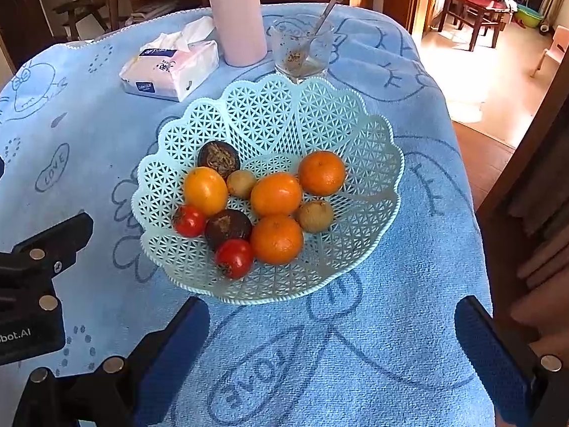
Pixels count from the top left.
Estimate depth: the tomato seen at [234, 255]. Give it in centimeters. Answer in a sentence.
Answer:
Seen from the camera, the tomato seen at [234, 255] lies at a depth of 20.1 centimeters.
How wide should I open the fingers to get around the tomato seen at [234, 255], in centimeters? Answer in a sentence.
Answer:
In reality, the tomato seen at [234, 255] is 2.8 centimeters wide.
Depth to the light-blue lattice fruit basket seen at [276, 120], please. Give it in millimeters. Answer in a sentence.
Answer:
From where the picture was taken, the light-blue lattice fruit basket seen at [276, 120] is about 293 millimeters away.
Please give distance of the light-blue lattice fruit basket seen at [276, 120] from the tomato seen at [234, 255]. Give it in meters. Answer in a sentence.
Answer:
Taking depth into account, the light-blue lattice fruit basket seen at [276, 120] and the tomato seen at [234, 255] are 0.153 meters apart.
